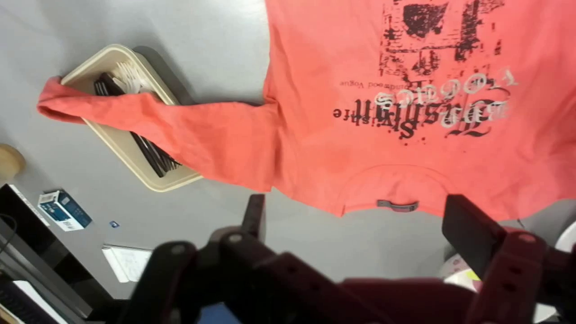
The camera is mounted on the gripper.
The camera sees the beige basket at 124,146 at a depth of 545 mm.
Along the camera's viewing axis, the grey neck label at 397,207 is 539 mm out.
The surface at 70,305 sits 1117 mm from the camera.
